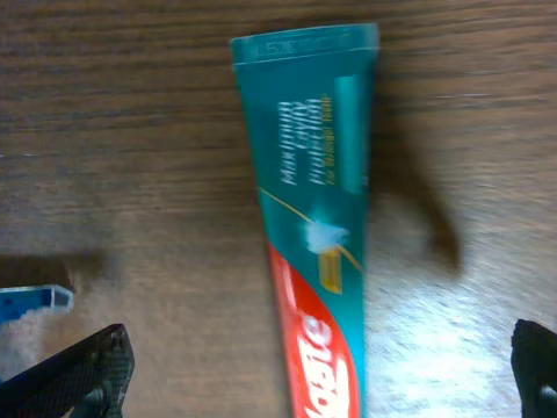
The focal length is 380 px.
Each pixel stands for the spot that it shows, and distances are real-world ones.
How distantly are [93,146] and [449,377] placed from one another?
0.13 meters

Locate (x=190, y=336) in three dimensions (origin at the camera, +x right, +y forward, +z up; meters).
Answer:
(-0.027, 0.120, -0.040)

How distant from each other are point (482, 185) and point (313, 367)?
0.226ft

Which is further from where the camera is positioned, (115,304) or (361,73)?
(115,304)

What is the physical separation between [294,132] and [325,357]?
0.188ft

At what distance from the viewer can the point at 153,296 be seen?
11.7 cm

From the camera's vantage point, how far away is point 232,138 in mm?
105

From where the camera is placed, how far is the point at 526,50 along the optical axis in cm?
9.4

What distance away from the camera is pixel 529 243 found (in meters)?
0.11

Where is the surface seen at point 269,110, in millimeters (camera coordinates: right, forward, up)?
(-2, 93, 24)

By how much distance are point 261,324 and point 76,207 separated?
64mm

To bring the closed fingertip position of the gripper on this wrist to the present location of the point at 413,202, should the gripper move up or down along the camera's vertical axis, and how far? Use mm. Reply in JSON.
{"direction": "up", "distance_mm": 36}

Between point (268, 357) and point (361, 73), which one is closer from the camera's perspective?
point (361, 73)

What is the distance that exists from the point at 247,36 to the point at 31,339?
0.367 feet

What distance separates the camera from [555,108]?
0.317 ft

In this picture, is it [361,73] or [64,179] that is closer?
[361,73]

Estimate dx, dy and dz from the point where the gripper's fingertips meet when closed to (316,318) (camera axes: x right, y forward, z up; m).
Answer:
(0.001, 0.001, 0.007)

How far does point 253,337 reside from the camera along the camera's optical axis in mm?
119

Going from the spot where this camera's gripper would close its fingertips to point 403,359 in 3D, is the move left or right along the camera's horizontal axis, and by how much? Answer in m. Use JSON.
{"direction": "right", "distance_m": 0.032}

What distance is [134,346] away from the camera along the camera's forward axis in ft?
0.40

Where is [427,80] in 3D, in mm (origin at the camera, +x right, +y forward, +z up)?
(40, 98, 34)

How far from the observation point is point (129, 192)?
0.11 meters

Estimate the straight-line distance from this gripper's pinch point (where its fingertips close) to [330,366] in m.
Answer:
0.008

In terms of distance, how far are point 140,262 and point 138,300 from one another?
0.01 m

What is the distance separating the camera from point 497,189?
0.10 m
